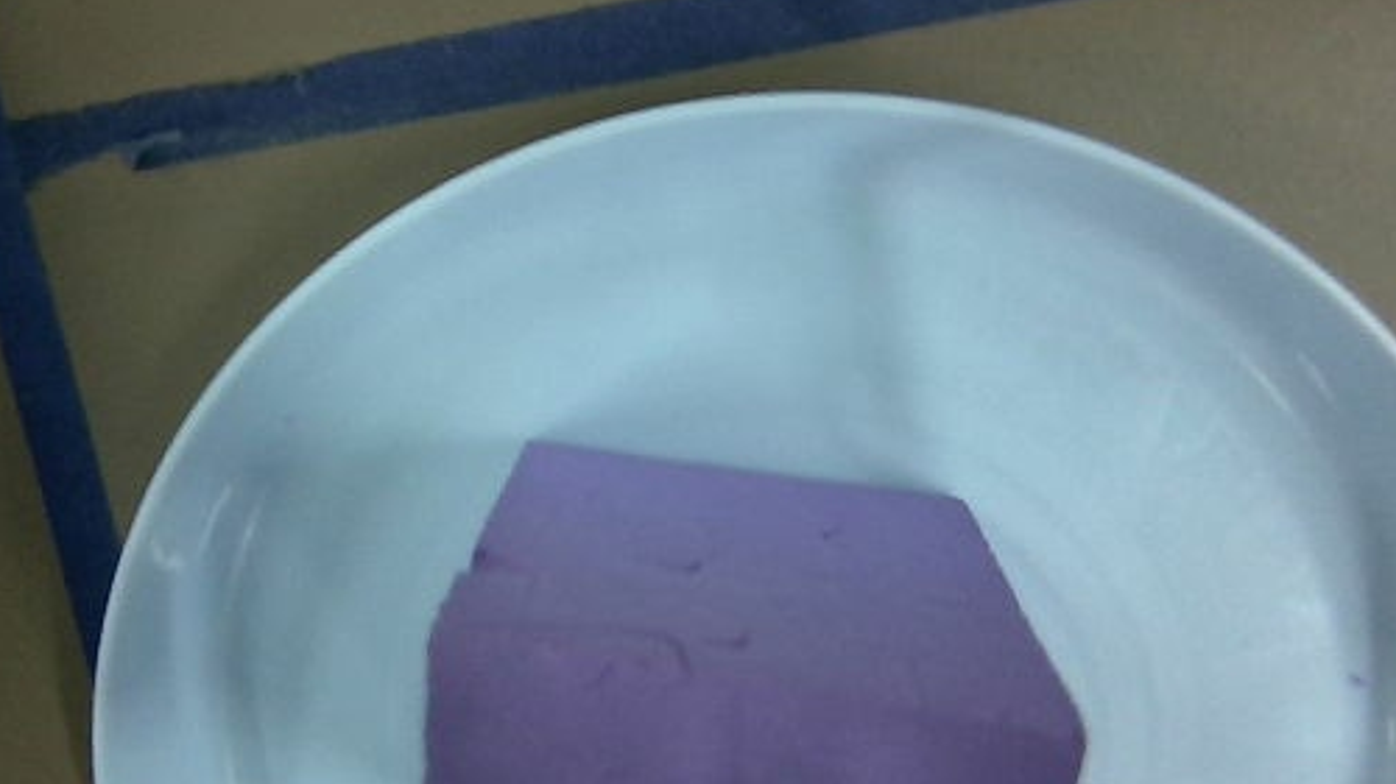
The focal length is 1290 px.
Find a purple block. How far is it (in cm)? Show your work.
Position in the image: (738, 757)
Edge pixels: (425, 737), (1077, 762)
Apparent span = sqrt((1077 - 425)**2 + (762 - 737)**2) = 652 px
Real span ~ 6.2 cm
Depth = focal length * real span / apparent span = 1290 * 6.2 / 652 = 12.3 cm
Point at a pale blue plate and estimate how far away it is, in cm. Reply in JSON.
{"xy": [503, 255], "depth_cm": 16.6}
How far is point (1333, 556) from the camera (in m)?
0.168
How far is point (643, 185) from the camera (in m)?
0.163
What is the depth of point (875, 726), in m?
0.122
